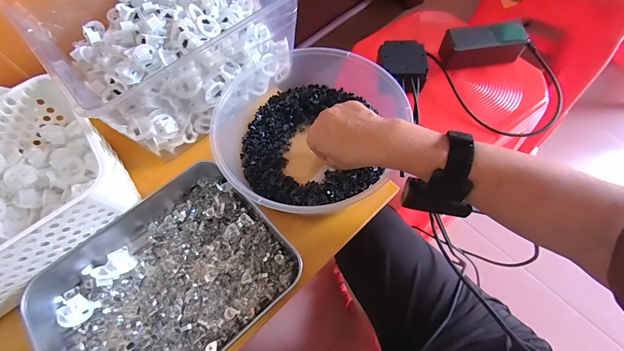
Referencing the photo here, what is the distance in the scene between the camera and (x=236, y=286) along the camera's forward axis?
1.135 ft

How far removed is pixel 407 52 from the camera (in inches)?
20.01

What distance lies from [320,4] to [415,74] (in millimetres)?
1026

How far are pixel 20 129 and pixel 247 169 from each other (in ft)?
0.982

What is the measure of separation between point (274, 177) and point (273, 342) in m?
0.553

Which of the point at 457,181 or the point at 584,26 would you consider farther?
the point at 584,26

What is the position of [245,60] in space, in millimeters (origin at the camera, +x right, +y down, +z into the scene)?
(-94, -164, 425)

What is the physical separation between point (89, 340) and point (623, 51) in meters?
1.487

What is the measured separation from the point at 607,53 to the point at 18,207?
1217 millimetres

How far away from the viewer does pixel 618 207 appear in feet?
0.719

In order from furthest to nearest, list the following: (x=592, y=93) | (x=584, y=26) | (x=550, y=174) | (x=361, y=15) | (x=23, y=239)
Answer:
(x=361, y=15) → (x=592, y=93) → (x=584, y=26) → (x=23, y=239) → (x=550, y=174)

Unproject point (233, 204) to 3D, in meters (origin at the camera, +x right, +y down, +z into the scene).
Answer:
(-0.102, 0.038, 0.384)

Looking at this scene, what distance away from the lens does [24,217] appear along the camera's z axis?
1.214ft

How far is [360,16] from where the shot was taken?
57.09 inches

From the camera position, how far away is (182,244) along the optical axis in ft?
1.226

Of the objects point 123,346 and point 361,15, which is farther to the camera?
point 361,15

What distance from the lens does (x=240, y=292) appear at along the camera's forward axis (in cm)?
34.2

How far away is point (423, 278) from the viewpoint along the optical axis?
0.419 m

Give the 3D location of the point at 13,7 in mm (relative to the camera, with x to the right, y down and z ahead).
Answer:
(-402, -225, 400)

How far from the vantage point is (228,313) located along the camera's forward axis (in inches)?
13.04

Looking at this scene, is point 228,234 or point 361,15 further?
point 361,15

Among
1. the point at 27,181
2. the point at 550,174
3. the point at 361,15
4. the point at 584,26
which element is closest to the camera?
the point at 550,174

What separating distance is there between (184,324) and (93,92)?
32.9 cm
